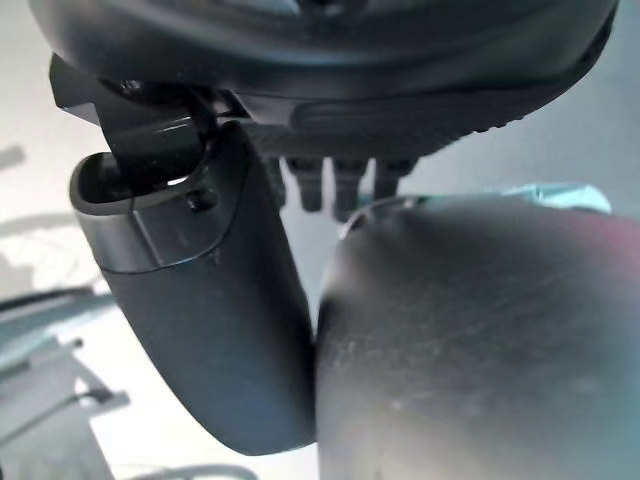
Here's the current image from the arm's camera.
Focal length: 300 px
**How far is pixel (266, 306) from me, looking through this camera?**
roughly 7.2 cm

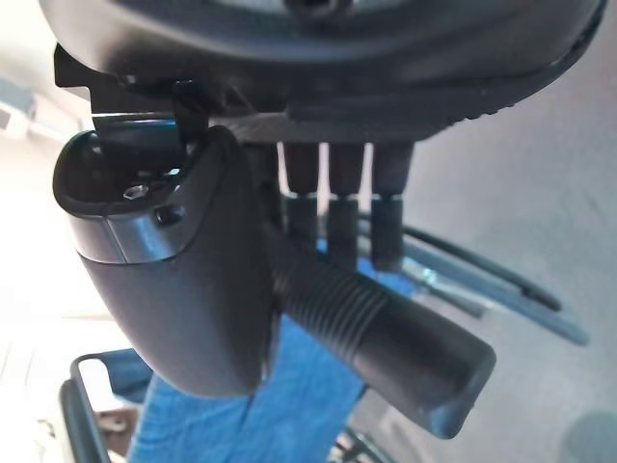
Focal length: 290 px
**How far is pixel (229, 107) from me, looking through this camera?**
roughly 6.2 cm

